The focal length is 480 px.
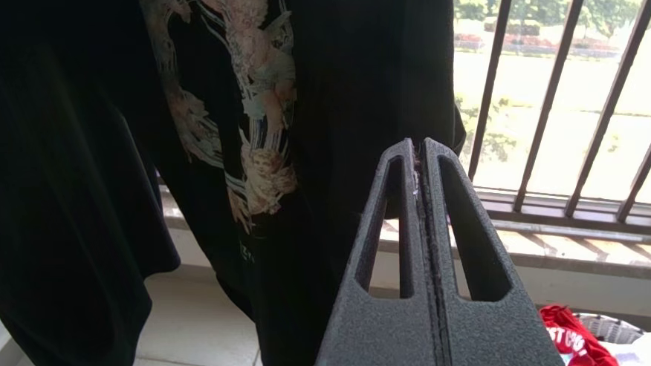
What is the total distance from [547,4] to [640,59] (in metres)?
0.229

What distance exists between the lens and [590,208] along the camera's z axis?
3.656ft

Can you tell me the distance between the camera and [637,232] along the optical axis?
1084 millimetres

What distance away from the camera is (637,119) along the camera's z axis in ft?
3.159

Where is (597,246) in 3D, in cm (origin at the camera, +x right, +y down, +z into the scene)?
(65.5, 15.4, 110.1)

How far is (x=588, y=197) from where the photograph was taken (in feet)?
3.694

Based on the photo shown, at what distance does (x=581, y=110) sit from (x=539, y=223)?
298mm

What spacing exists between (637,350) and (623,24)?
60.7cm

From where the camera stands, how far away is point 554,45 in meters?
0.890

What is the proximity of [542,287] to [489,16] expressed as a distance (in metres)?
0.690

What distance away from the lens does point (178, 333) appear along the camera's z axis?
1.310 meters

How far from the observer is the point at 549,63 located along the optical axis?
91.5cm

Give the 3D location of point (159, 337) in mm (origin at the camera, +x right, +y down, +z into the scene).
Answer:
(-433, 404, 1304)

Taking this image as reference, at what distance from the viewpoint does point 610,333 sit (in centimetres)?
89.9

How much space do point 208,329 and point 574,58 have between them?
1.100 meters

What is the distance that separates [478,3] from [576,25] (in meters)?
0.191

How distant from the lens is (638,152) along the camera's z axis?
1.015 metres

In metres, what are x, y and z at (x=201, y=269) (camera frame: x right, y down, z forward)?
(-0.345, 0.240, 1.380)
